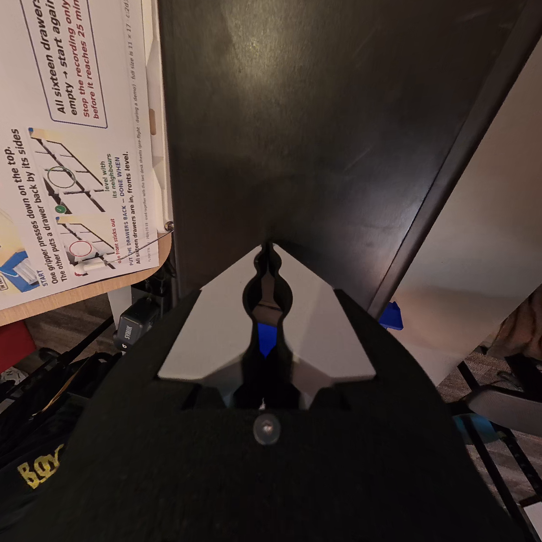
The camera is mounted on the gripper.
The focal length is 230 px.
Give me the depth of the spot at x=28, y=182. Use centimetres. A rough figure will do. Just the number. Answer: 17
Give me the range from the camera to the spot at x=297, y=0. Use centimetres. A rough figure will do. Just the number. Answer: 9
Which one is more in the foreground, the spot at x=446, y=305 or the spot at x=254, y=34? Answer: spot at x=254, y=34
